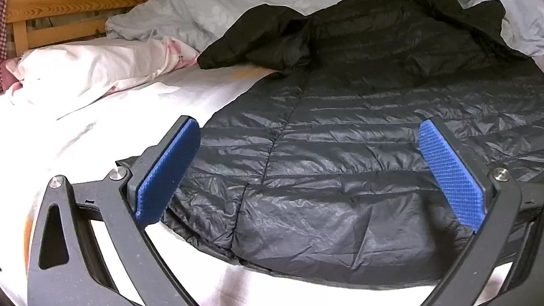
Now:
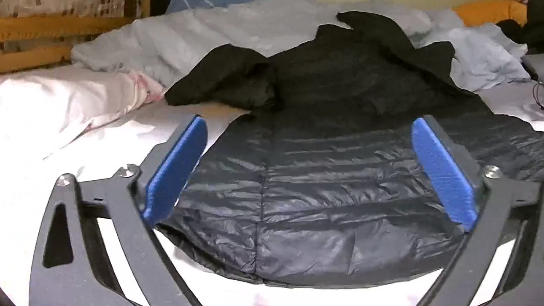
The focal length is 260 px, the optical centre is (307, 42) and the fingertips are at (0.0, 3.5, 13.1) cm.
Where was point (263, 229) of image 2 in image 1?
[252, 192]
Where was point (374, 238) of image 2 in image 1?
[397, 219]
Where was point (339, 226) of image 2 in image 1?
[353, 197]
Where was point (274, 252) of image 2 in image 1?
[259, 225]
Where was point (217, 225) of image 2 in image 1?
[201, 183]
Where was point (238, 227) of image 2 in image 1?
[223, 187]
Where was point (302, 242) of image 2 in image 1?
[297, 215]
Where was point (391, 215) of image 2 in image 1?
[424, 189]
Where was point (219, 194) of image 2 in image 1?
[221, 151]
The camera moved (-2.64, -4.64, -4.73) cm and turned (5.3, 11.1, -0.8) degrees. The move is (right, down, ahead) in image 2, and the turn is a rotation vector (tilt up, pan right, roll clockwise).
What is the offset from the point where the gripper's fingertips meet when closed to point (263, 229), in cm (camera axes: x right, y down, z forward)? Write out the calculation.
In image 1: (252, 192)
Lens distortion: large, but it mostly cancels out here
With the camera's turn undone = (252, 192) rotated by (-5.3, -11.1, 0.8) degrees = (188, 236)
Parallax in x = 188 − 263 = -75 px
Pixels from centre = 188 − 307 = -119 px
Depth = (focal length × move right − pixels from centre × move ahead) ÷ parallax = (260 × (-2.64) − (-119) × (-4.73)) ÷ (-75) = (-686.4 − 562.87) ÷ (-75) = -1249.27 ÷ (-75) = 16.7 cm
Right of the camera ≈ -3.5 cm
Down from the camera ≈ 15.0 cm
Offset = (right, down, depth) − fingertips = (-3.5, 15.0, 16.7) − (0.0, 3.5, 13.1) = (-3.5, 11.5, 3.6) cm
Between the fingers? no
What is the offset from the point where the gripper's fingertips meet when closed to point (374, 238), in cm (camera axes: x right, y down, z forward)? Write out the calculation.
In image 1: (397, 219)
Lens distortion: too large to triangulate
Depth by eye ≈ 16.0 cm
Right of the camera ≈ 5.4 cm
Down from the camera ≈ 15.7 cm
Offset = (right, down, depth) − fingertips = (5.4, 15.7, 16.0) − (0.0, 3.5, 13.1) = (5.4, 12.2, 2.9) cm
Between the fingers? no
